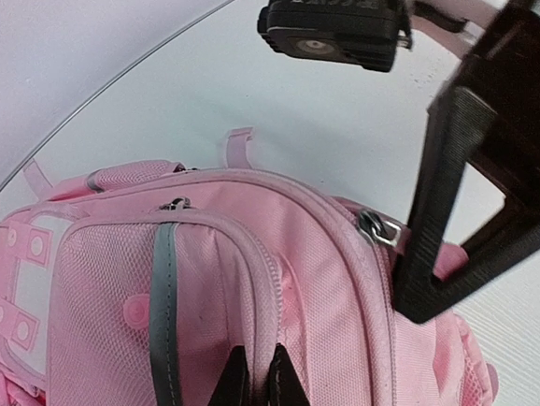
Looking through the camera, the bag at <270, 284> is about 9.1 centimetres away.
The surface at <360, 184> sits 30.5 centimetres from the camera.
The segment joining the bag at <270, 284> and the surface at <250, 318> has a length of 1.1 centimetres.
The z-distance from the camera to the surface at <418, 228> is 9.4 centimetres.
